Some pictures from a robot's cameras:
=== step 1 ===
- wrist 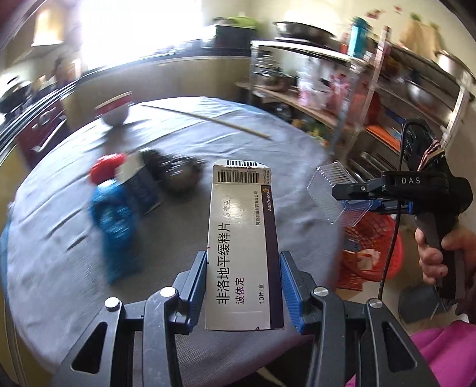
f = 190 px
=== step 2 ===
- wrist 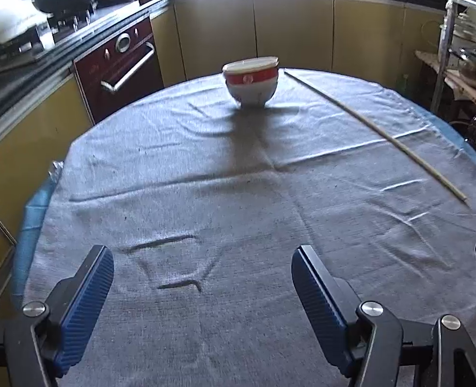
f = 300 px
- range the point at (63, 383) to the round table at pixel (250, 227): 31.2 cm
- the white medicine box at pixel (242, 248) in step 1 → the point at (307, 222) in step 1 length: 20.1 cm
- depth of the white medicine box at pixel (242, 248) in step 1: 11.4 cm
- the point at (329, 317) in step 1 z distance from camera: 5.6 cm
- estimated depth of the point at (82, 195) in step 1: 28.9 cm
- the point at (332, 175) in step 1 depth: 21.4 cm
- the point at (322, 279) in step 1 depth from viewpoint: 21.6 cm
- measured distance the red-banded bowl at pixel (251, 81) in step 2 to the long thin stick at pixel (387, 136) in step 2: 29.5 cm
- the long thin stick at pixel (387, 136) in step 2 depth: 53.1 cm
